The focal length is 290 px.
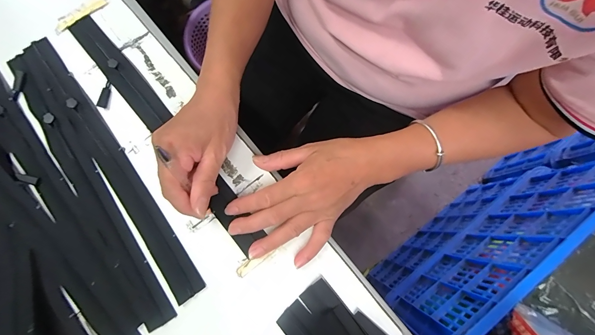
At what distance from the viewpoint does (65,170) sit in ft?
1.027

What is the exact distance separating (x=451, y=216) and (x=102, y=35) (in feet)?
3.263

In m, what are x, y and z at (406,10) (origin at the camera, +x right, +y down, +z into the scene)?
(0.097, -0.140, 0.256)

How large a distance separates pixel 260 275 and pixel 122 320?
0.143m

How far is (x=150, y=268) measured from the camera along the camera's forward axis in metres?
0.299

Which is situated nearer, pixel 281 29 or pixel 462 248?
pixel 281 29

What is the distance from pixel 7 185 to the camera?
1.007 ft

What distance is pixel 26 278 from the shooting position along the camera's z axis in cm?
28.3

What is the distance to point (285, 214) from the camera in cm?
29.3

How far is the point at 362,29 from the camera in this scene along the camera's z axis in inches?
12.27

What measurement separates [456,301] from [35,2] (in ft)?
2.865

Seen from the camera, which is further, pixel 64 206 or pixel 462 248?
pixel 462 248

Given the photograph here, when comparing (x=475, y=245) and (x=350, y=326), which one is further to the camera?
(x=475, y=245)

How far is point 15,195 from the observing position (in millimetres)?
307

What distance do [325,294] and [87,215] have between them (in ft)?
0.876

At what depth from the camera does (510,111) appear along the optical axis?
30.8 cm

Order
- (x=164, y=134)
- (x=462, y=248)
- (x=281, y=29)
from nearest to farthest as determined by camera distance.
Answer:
(x=164, y=134)
(x=281, y=29)
(x=462, y=248)

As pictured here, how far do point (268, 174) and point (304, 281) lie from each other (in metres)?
0.120

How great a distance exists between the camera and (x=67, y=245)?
30.1cm

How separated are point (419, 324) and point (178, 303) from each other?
1.533 ft

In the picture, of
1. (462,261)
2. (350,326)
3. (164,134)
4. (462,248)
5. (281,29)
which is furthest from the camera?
(462,248)

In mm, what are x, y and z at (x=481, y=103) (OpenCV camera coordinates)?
(203, -70, 318)

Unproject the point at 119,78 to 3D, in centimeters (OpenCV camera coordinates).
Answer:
(-20.5, -10.2, 33.1)
